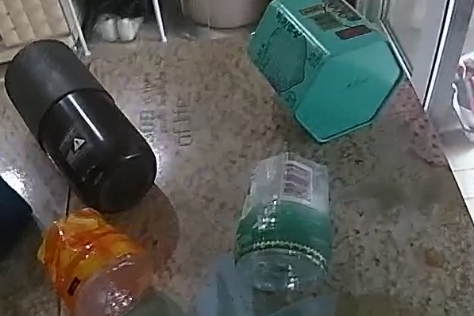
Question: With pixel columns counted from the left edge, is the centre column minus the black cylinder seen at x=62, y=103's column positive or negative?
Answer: Positive

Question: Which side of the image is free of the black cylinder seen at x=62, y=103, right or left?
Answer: Right

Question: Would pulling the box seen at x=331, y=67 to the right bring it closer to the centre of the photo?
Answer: No

